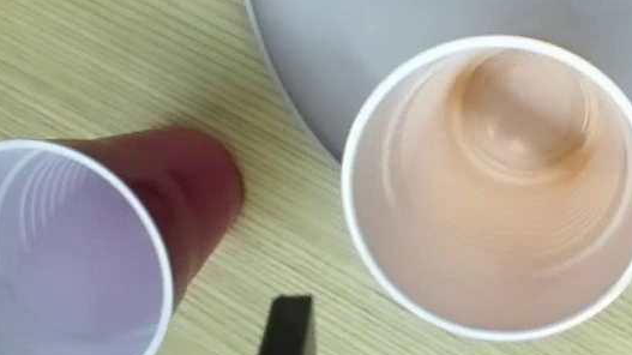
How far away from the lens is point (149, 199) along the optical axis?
0.972ft

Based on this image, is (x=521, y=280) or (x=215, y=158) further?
(x=215, y=158)

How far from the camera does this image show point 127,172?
0.30 meters

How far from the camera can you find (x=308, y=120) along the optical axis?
37.9 cm

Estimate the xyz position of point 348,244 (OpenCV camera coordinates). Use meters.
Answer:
(0.015, 0.030, 0.398)

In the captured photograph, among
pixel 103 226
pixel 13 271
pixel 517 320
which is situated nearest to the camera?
pixel 517 320

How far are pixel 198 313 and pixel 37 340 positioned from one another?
0.355 ft

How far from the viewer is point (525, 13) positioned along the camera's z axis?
348 mm

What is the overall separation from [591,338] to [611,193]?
10.8 cm

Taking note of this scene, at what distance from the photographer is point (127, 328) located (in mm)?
334

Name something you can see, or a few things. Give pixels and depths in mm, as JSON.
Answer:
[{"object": "orange cup", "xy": [498, 199], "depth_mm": 342}, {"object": "magenta cup", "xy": [199, 199], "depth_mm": 348}]

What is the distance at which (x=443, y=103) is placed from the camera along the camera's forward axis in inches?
13.67

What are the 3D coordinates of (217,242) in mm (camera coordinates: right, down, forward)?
(-41, 28, 376)

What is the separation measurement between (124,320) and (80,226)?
0.05 meters

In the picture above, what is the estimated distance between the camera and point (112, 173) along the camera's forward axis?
28.7 centimetres

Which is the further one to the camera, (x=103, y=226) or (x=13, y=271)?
(x=103, y=226)

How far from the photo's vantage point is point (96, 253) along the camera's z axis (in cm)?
37.0

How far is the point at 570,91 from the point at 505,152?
3.6 centimetres
